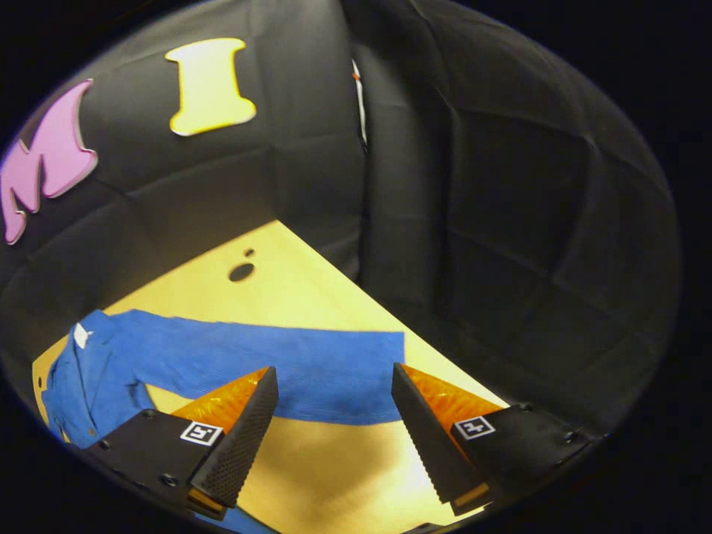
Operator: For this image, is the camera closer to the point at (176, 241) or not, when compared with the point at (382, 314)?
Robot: no
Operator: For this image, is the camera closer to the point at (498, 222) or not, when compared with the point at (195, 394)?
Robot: no
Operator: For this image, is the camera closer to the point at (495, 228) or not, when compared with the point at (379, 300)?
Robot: yes
